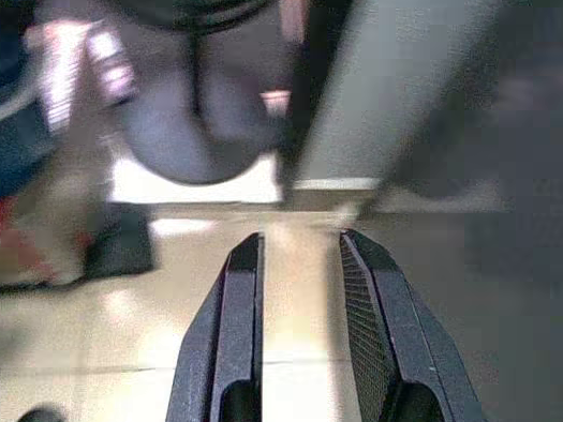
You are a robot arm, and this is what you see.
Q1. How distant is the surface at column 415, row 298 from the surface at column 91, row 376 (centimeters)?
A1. 77.6 centimeters

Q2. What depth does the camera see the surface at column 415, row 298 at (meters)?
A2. 0.086 meters

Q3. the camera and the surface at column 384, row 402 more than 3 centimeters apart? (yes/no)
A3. yes

